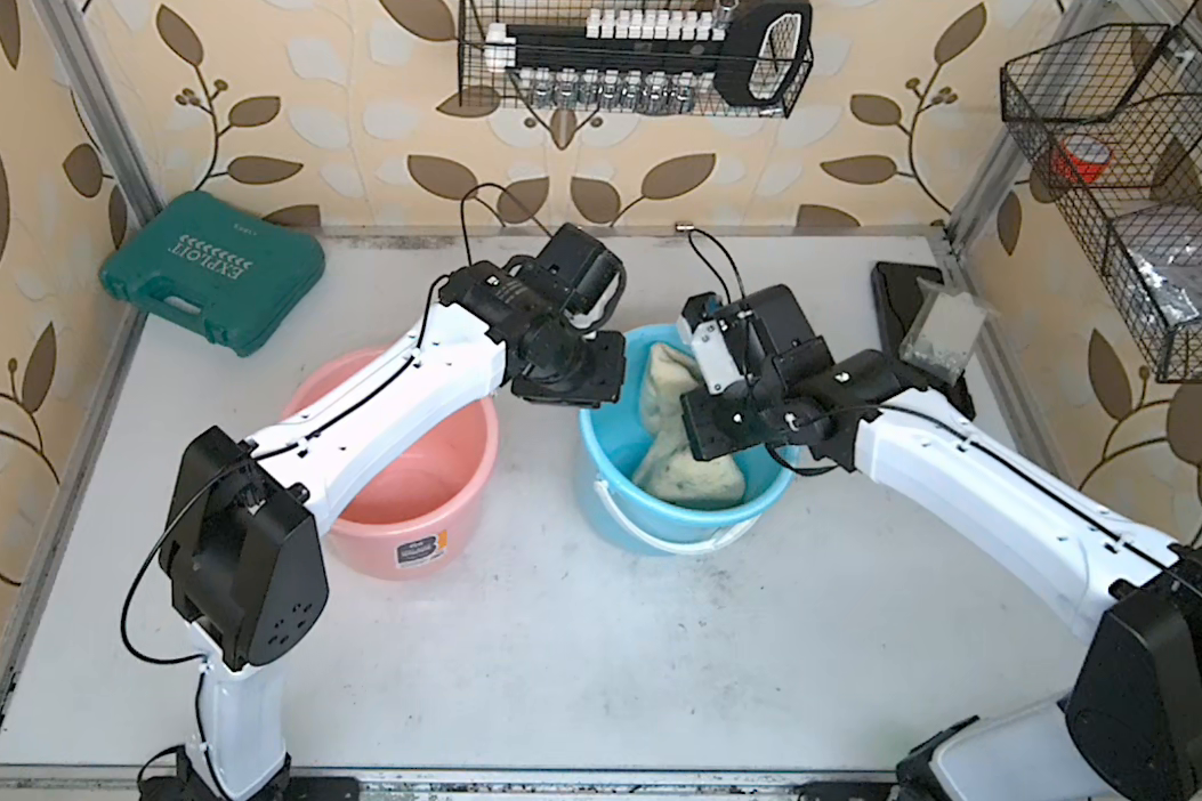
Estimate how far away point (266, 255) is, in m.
1.155
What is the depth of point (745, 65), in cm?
86.1
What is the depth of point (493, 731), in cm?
81.7
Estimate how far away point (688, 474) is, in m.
0.843
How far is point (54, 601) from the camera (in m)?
0.897
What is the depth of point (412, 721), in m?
0.815
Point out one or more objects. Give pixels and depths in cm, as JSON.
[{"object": "silver foil bag", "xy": [1174, 250], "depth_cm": 74.5}, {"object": "green plastic tool case", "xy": [234, 272], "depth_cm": 110.9}, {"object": "black socket set holder", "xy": [743, 51], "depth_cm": 84.8}]
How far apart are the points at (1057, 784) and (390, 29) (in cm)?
93.9
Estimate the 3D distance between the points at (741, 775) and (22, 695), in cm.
70.4
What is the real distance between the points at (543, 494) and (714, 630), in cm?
23.0
